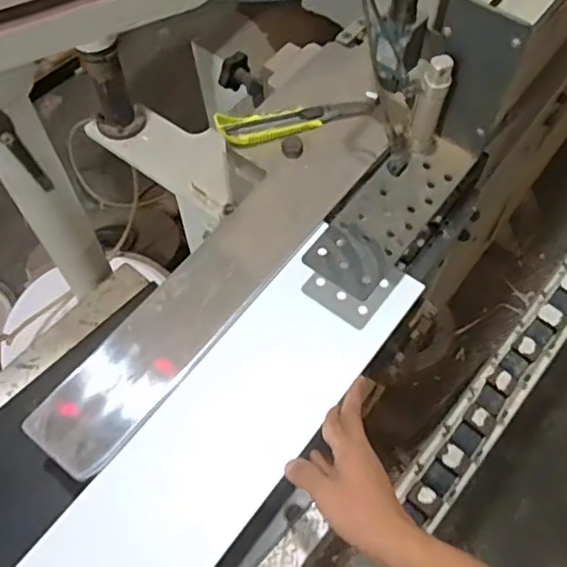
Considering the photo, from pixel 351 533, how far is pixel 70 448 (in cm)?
27.6

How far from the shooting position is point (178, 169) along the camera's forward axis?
3.660 ft

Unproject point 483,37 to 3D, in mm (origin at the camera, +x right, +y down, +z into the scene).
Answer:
(187, -230, 566)

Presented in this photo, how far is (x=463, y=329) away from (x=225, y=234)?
3.547 ft

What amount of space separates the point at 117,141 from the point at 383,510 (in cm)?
91.7

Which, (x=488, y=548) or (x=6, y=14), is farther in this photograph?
(x=488, y=548)

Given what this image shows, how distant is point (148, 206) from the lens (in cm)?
175.2

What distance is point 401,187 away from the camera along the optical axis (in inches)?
26.00

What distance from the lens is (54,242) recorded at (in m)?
0.70

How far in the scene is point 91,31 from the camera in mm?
467

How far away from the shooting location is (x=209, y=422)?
0.85 metres

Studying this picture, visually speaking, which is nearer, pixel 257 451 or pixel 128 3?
pixel 128 3

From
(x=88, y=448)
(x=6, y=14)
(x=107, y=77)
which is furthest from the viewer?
(x=107, y=77)

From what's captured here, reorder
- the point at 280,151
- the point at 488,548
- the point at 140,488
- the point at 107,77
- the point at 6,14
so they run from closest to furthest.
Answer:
the point at 6,14, the point at 280,151, the point at 140,488, the point at 107,77, the point at 488,548

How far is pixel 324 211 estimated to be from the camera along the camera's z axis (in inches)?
28.27

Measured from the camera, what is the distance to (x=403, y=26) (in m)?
0.64

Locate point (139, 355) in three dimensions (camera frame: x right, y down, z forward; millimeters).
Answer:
(-149, 75, 626)

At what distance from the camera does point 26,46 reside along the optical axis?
45.4 centimetres

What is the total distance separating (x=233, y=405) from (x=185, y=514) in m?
0.16

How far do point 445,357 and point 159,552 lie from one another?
100.0 cm

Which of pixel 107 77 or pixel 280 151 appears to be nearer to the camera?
pixel 280 151

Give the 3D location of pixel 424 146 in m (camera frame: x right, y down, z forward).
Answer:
(0.159, -0.154, 0.680)

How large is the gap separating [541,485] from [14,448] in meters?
1.11
